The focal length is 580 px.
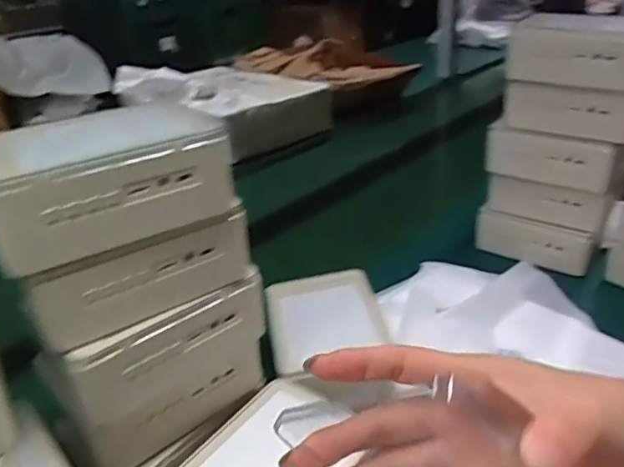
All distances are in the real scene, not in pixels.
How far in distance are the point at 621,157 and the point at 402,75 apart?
74.1 centimetres

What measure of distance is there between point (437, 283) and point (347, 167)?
75.2 centimetres

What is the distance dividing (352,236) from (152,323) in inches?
37.44

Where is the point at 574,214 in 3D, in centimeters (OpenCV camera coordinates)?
(30.3, -2.2, 66.6)

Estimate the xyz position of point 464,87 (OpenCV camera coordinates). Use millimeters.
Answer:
(414, -400, 1574)

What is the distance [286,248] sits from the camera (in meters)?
1.291

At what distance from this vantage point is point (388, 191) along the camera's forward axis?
127.3 centimetres

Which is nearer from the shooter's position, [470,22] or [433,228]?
[433,228]

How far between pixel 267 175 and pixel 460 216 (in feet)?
1.448

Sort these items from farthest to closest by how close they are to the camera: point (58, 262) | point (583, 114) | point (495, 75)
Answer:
point (495, 75)
point (583, 114)
point (58, 262)

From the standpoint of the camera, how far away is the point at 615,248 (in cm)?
64.4

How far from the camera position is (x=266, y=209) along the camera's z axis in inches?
48.83

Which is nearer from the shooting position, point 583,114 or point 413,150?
point 583,114

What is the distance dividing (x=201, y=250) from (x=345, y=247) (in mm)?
951

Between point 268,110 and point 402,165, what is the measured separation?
1.069 feet

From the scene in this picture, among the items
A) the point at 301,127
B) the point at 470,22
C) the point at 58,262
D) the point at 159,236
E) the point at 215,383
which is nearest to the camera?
the point at 58,262

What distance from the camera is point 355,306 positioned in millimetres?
601

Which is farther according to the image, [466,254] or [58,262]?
[466,254]

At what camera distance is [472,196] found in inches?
49.99

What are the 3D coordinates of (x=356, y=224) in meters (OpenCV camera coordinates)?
(0.100, -0.020, 1.303)

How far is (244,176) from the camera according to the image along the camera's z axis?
1.170 meters

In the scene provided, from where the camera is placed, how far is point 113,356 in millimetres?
356

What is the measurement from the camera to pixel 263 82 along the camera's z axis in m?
1.304
